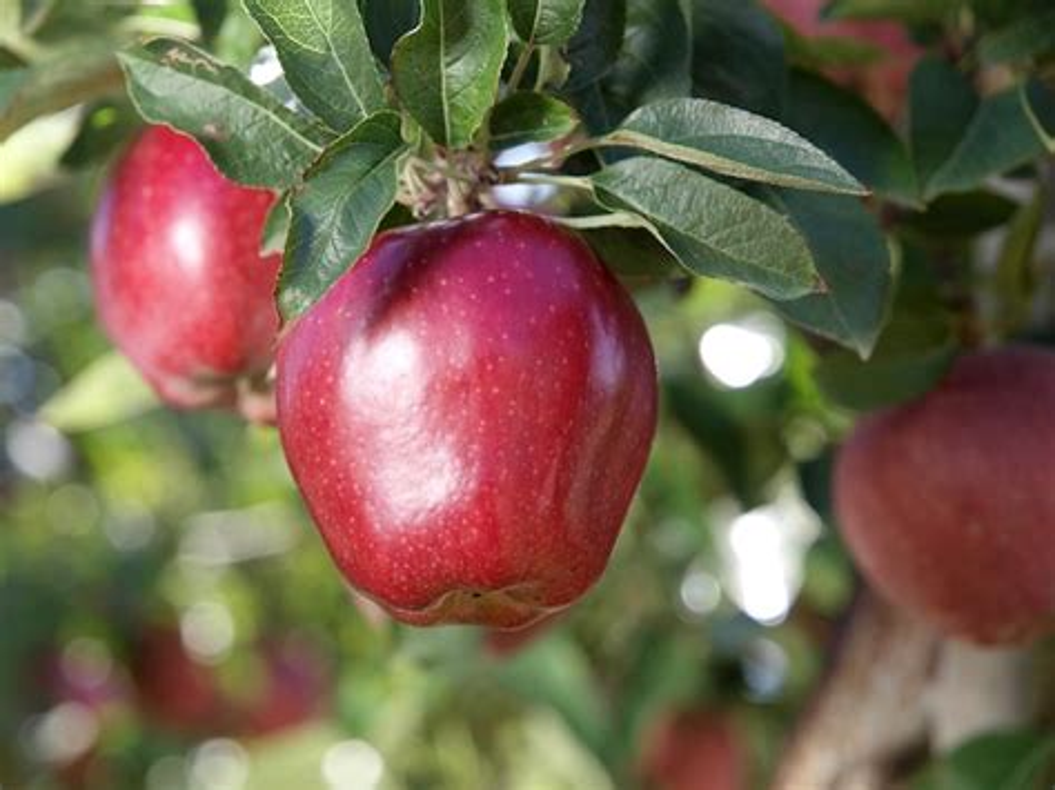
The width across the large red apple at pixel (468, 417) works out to 73 millimetres.
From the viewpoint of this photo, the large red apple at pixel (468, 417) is 613 millimetres away.
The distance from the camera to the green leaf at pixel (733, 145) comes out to 604 millimetres.
